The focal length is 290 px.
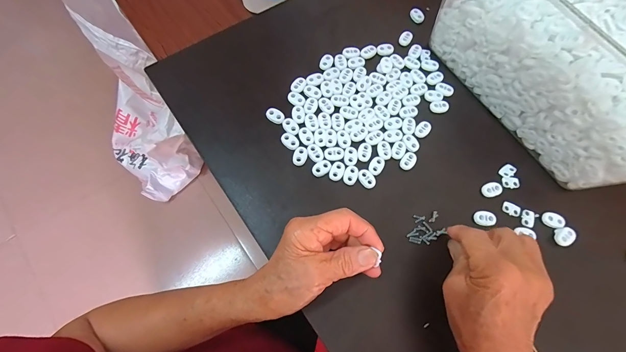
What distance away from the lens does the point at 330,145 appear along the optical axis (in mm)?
330

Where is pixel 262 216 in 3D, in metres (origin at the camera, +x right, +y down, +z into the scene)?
(-0.054, 0.043, 0.307)

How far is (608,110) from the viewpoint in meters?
0.26

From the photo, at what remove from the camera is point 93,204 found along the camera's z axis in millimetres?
1238

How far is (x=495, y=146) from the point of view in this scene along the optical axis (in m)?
0.34

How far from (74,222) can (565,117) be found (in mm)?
1622

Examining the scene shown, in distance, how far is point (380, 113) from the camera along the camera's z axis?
347 millimetres

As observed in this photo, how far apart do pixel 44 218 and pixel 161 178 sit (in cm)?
64.7

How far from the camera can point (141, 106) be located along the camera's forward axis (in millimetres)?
972

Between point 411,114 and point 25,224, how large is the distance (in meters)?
1.56

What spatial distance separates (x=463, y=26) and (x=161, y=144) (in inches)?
33.12

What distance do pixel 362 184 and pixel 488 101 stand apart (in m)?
0.20

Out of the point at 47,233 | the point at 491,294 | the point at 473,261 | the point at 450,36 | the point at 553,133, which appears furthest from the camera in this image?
the point at 47,233

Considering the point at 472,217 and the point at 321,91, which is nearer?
the point at 472,217

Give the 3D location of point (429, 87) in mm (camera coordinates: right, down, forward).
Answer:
(147, -112, 364)

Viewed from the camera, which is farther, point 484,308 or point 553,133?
point 553,133

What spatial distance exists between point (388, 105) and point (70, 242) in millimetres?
1527

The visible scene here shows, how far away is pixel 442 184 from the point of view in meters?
0.32

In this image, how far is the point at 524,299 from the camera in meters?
0.21

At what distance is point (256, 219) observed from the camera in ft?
1.00

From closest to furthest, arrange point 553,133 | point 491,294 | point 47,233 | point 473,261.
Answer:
point 491,294, point 473,261, point 553,133, point 47,233

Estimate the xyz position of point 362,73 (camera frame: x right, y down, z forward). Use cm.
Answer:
(6.3, -13.0, 36.4)

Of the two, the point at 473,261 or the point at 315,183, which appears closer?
the point at 473,261
